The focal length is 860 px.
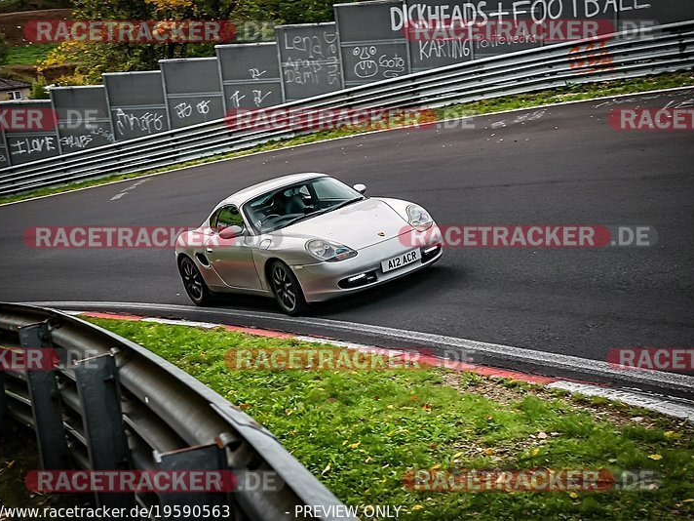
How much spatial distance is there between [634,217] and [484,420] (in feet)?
18.0

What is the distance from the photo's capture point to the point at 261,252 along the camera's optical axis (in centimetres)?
988

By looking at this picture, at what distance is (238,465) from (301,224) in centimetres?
688

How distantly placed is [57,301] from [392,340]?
7.01 m

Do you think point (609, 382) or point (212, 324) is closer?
point (609, 382)

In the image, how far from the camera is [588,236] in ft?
33.2

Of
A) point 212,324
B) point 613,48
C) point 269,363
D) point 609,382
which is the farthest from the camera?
point 613,48

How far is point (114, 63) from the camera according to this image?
37011 mm

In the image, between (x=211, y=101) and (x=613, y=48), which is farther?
(x=211, y=101)

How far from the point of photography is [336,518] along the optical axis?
2.55 m

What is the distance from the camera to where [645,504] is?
173 inches

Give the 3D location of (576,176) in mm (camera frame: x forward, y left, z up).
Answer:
(12793, -3401, 1249)

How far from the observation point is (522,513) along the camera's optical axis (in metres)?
4.53

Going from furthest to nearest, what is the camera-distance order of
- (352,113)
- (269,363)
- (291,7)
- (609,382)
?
(291,7)
(352,113)
(269,363)
(609,382)

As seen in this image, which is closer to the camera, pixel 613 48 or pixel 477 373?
pixel 477 373

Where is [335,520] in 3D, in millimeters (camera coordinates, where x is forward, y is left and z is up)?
(2541, 33, -764)

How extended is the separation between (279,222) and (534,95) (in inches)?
447

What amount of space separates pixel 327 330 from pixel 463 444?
3628 mm

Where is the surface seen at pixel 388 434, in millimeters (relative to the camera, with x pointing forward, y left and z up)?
(5742, -275, -1157)

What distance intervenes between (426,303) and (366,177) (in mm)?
7817

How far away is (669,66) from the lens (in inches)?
704

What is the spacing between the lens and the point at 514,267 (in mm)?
9693

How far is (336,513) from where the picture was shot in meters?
2.58
